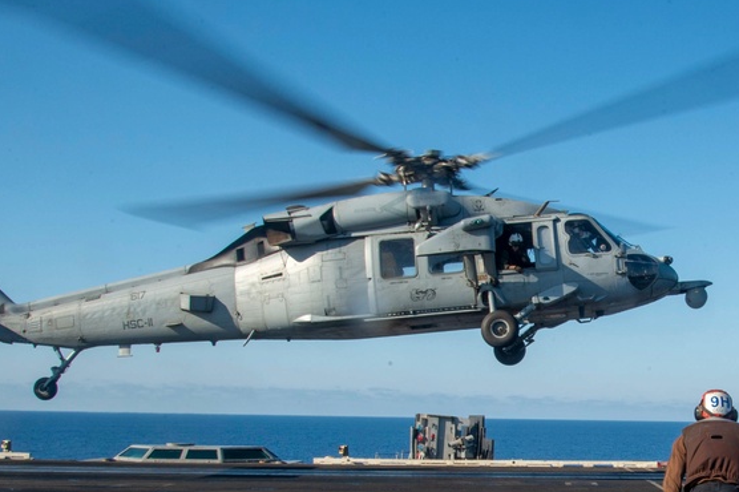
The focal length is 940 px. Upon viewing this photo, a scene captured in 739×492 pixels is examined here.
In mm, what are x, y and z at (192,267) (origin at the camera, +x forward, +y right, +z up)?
(22715, -4114, -547)

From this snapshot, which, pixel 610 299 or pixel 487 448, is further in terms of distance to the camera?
pixel 487 448

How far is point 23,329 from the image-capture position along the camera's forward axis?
24.9 meters

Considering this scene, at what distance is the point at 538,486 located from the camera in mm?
18149

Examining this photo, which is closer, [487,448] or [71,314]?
[71,314]

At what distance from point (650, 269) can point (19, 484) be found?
13379 mm

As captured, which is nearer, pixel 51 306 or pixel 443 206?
pixel 443 206

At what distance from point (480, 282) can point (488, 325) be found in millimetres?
964

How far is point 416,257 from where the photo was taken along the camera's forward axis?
20.8m

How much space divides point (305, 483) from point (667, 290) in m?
9.10

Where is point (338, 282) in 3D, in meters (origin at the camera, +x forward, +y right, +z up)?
(21.19, -0.67, -0.83)

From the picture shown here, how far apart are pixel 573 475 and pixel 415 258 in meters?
6.88

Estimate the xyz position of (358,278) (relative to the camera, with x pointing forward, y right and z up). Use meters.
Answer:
(21.11, -0.23, -0.74)

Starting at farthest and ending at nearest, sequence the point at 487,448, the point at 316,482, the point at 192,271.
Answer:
the point at 487,448, the point at 192,271, the point at 316,482

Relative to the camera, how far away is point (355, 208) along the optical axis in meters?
20.7

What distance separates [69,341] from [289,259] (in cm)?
628

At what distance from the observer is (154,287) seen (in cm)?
2285

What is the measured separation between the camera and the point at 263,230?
879 inches

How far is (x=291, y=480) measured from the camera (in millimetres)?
19257

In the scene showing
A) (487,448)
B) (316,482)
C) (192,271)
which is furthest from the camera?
(487,448)

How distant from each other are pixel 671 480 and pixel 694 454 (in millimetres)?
247

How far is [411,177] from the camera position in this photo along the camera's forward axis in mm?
19986

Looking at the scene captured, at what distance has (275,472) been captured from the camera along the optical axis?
2253cm
